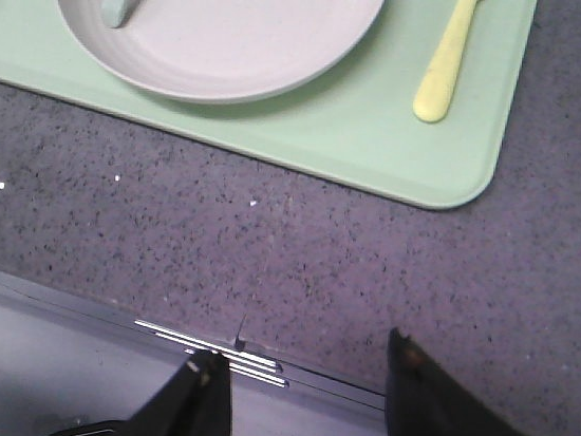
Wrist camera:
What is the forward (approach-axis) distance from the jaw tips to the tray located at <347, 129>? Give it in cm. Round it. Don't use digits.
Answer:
twenty-four centimetres
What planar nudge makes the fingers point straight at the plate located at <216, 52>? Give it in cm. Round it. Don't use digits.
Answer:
six centimetres left, then seven centimetres up
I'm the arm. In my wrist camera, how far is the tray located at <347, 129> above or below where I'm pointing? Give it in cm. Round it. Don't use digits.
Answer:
two centimetres up
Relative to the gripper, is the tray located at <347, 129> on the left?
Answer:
no
